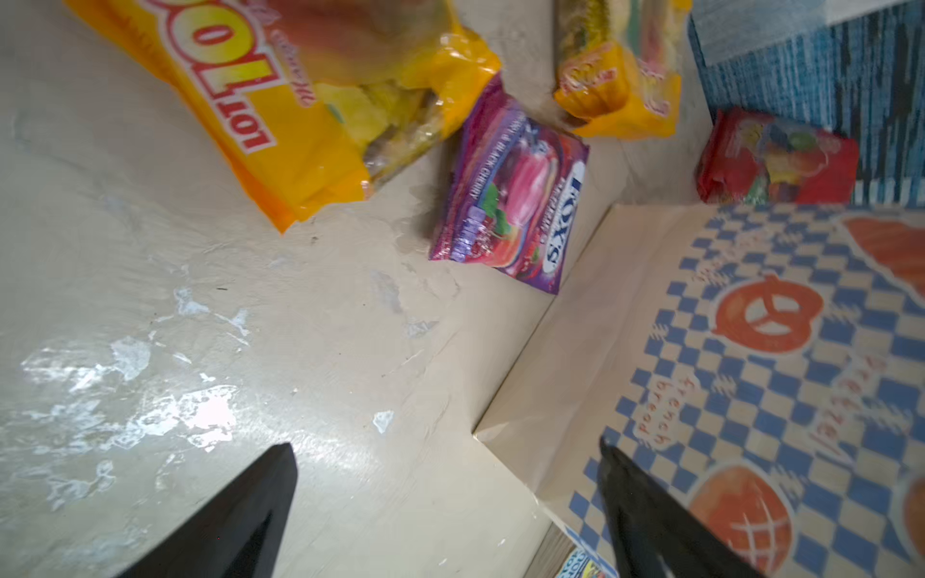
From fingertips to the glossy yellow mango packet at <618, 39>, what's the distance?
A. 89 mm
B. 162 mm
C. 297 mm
C

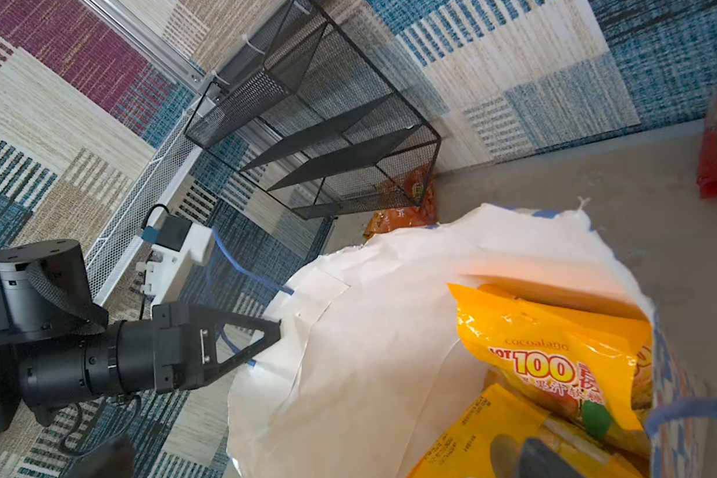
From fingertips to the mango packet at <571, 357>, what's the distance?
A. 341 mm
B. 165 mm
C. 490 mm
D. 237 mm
D

